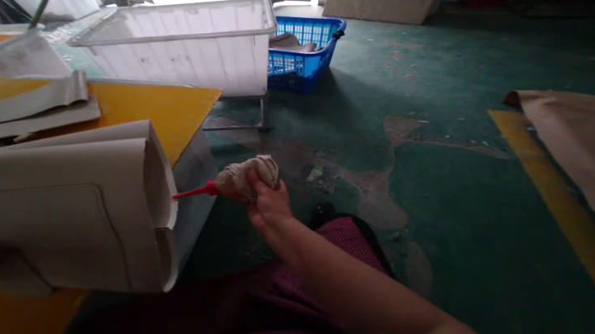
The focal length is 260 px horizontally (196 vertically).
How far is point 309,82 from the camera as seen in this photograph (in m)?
1.52

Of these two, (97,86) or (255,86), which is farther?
(255,86)

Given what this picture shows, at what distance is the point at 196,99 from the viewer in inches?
22.54

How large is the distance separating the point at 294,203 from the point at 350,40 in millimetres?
2062

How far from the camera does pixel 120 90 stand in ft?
1.96

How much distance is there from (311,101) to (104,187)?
152.8 centimetres

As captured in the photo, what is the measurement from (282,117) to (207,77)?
64.5 centimetres

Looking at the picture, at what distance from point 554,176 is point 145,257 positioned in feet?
5.20

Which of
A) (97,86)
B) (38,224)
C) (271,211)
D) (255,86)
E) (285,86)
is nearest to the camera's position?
(38,224)

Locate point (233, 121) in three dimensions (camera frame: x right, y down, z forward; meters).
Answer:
(-0.366, -0.348, 1.450)

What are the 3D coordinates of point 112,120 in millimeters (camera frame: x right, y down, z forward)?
(-433, -139, 538)

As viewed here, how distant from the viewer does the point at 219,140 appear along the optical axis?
132.6 centimetres

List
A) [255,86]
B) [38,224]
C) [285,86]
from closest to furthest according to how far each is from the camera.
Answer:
[38,224]
[255,86]
[285,86]

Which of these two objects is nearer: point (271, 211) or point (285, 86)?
point (271, 211)

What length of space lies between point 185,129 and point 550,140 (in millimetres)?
1566

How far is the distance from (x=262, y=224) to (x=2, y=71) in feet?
5.62

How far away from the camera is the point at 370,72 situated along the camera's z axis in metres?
1.90

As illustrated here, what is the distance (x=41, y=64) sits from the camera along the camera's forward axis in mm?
1116

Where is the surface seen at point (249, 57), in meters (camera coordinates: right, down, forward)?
(-0.165, -0.518, 0.841)

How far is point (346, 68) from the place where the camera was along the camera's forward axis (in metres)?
1.92

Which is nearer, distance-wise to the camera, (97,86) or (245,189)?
(245,189)

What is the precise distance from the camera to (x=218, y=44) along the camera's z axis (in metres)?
0.77

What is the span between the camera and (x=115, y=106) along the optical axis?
560 millimetres
